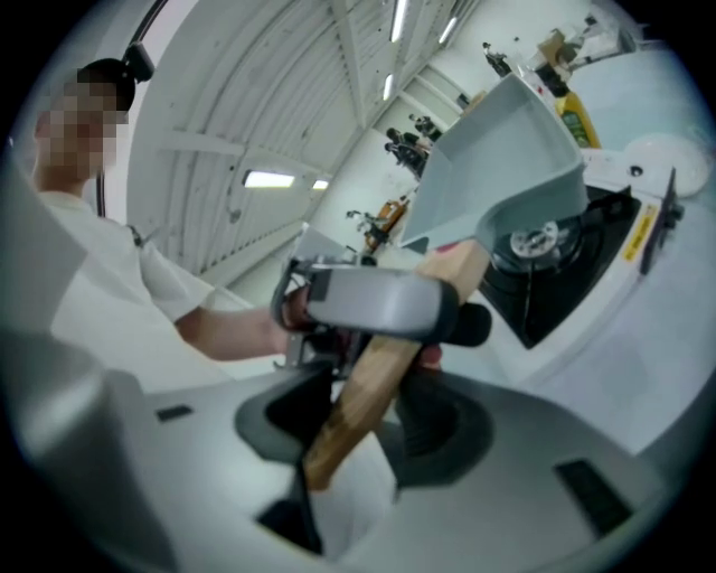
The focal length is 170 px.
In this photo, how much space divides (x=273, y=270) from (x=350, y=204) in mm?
3476

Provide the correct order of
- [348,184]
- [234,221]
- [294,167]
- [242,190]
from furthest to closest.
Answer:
[348,184] → [294,167] → [242,190] → [234,221]

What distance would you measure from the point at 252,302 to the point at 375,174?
514.2cm

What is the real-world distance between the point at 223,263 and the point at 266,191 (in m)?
1.50

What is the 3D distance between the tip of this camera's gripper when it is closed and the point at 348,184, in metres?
6.12

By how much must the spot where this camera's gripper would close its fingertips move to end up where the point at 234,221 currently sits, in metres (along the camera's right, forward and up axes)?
(-1.516, 1.546, 0.780)

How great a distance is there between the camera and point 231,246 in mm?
2523

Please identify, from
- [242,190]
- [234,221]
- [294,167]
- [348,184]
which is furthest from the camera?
[348,184]

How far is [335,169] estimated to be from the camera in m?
4.93

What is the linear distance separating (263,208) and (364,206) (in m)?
3.47

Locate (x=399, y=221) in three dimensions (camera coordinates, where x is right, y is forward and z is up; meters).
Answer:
(1.214, 5.244, 1.997)

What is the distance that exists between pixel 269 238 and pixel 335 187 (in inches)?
116.14

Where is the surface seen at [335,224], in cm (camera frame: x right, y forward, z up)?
(-98.8, 580.0, 207.1)

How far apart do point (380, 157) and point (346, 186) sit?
149.7cm

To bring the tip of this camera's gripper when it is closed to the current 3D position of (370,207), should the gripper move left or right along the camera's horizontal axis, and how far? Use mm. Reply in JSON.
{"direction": "right", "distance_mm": 286}

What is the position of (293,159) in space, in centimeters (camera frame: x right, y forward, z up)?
(-121.1, 245.1, 215.5)

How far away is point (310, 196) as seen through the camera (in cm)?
497.3

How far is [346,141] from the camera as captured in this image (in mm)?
4241

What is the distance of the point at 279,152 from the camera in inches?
83.40

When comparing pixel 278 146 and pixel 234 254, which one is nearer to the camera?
pixel 278 146

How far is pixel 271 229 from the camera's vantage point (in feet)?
12.74

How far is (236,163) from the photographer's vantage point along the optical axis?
150.3cm

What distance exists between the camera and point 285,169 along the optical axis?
2481 mm

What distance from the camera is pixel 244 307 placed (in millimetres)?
2332

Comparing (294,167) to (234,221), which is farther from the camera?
(294,167)
